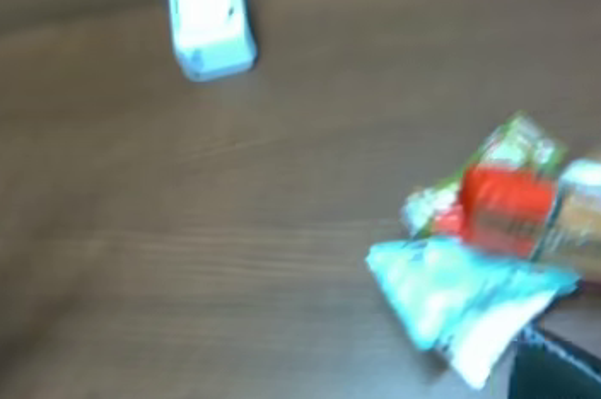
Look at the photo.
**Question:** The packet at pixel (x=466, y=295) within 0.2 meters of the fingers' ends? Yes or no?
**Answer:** no

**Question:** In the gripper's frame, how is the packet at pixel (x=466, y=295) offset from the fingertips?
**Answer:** right 0.165 meters, down 0.191 meters, forward 0.254 meters

